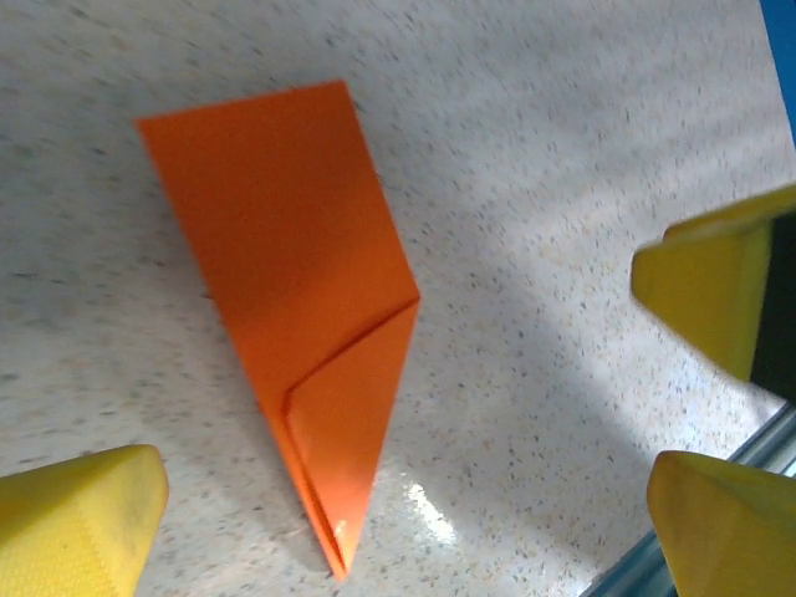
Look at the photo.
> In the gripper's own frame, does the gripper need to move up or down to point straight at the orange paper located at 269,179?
Up.
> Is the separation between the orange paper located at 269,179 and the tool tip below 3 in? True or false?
False.
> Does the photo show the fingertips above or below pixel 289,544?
Above.
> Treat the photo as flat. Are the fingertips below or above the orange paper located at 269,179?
Below.
